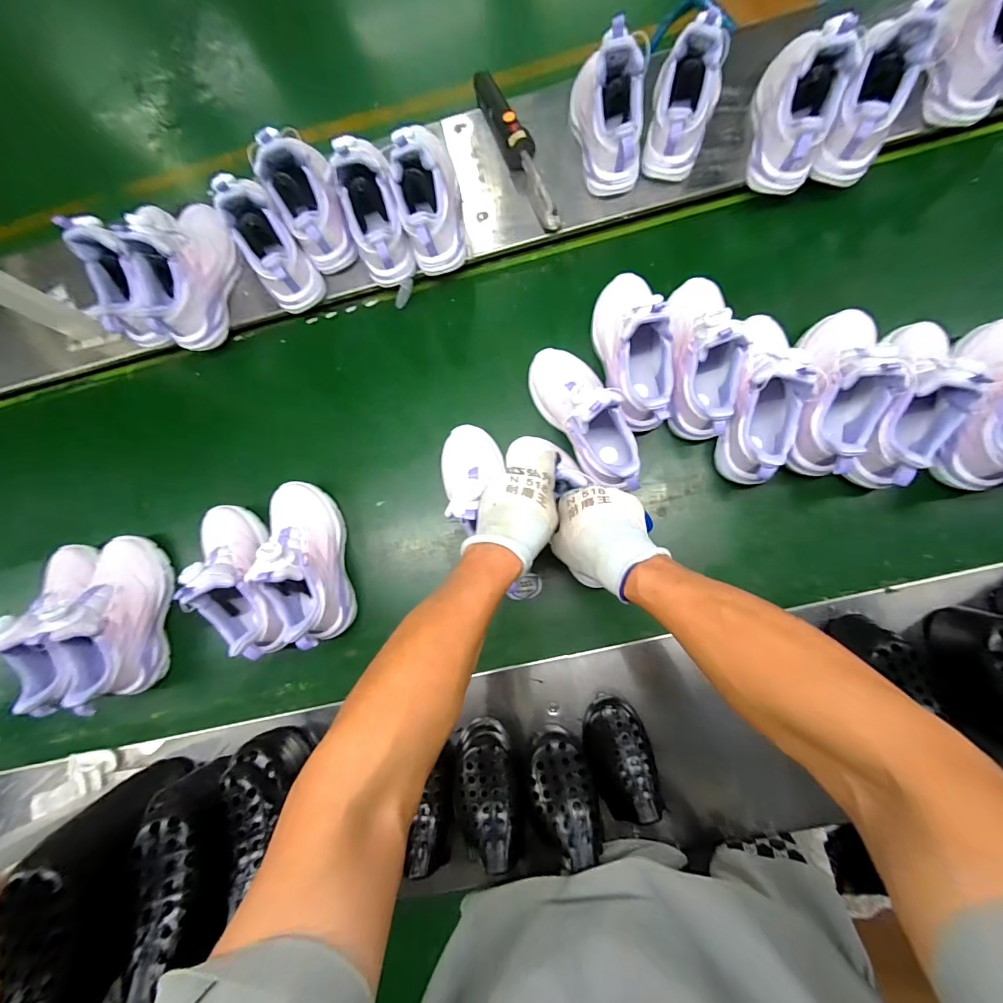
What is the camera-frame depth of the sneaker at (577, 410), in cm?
53.3
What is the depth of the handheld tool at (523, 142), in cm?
60.5
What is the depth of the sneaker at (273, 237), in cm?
57.3
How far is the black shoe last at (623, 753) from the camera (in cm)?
48.0
